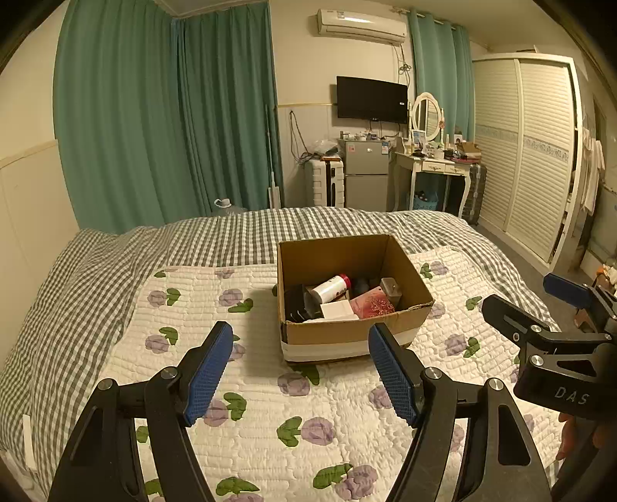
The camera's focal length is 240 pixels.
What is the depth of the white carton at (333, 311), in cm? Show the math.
True size ≈ 5.2 cm
Opposite edges: (322, 313), (352, 309)
Size in the image = √((352 − 322)² + (313 − 309)²) = 30 px
Depth = focal length × true size / size in the image = 240 × 5.2 / 30 = 41.6 cm
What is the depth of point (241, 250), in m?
0.552
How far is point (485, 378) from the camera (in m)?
0.261
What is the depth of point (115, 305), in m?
0.393
